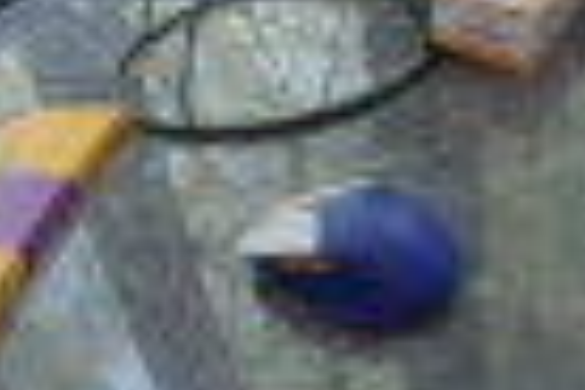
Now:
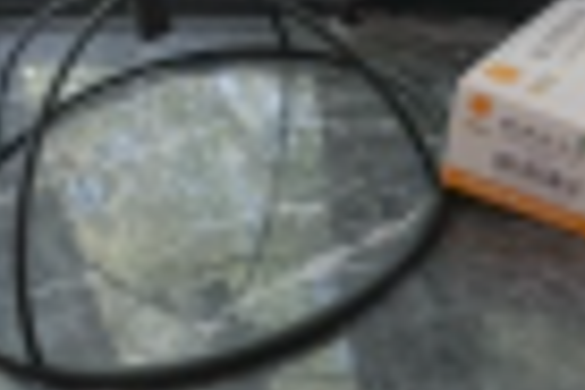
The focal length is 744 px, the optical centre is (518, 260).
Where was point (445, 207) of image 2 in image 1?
[433, 56]
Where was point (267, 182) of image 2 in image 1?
[327, 58]
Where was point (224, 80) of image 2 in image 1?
[298, 0]
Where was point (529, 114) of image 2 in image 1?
out of view
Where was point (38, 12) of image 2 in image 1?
out of view
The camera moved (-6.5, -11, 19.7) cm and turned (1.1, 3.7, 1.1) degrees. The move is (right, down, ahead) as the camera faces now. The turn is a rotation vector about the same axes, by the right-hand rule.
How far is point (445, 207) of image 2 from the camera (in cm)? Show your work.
In image 1: (433, 56)
Lens distortion: too large to triangulate
Depth ≈ 31.3 cm
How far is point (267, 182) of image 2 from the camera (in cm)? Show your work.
In image 1: (327, 58)
Lens distortion: too large to triangulate
Depth ≈ 32.9 cm
